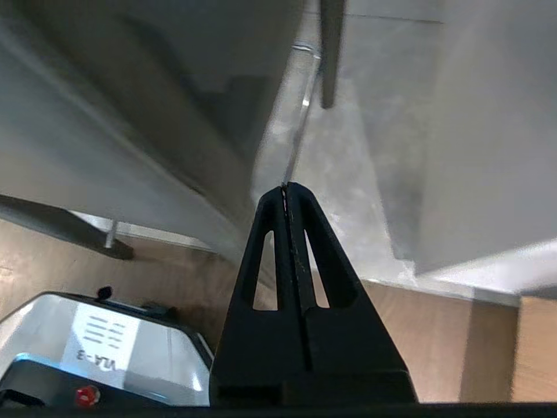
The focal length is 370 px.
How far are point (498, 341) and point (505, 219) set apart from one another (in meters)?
0.465

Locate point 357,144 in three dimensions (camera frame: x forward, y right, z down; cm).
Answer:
(79.9, 16.5, -13.7)

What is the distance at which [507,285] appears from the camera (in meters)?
0.598

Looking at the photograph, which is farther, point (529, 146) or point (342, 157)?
point (342, 157)

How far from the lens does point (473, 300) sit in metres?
0.709

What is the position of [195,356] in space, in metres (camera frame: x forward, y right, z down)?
(0.489, -0.112, 0.196)

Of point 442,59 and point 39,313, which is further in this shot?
point 442,59

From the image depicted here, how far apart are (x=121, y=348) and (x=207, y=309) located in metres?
0.252

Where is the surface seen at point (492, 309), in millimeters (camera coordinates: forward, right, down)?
(704, 391, 185)

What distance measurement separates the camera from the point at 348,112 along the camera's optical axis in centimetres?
81.8

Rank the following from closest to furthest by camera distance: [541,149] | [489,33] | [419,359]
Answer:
1. [541,149]
2. [489,33]
3. [419,359]

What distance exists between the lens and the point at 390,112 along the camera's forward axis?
31.82 inches

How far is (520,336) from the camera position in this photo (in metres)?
0.565

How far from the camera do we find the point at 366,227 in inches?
29.83

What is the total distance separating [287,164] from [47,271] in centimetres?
58.0

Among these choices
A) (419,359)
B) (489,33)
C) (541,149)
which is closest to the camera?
(541,149)

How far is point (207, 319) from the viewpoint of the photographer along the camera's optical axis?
0.736 m

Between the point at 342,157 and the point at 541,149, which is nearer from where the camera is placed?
the point at 541,149

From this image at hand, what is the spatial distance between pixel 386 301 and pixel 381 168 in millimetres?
268

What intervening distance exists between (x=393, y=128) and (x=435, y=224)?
1.052 ft

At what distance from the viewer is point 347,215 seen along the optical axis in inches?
30.20

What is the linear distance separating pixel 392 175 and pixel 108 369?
61.6 cm

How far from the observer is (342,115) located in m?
0.817
